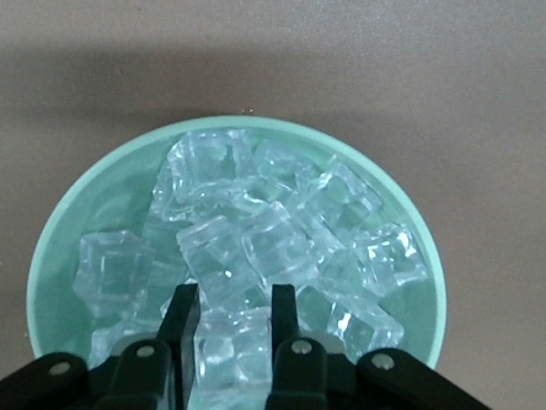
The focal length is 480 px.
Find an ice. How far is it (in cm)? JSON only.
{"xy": [113, 267], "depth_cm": 17.2}
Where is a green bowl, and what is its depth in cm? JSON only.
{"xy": [108, 197], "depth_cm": 16.3}
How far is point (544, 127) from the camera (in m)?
0.191
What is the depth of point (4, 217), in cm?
19.8
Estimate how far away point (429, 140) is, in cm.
19.2
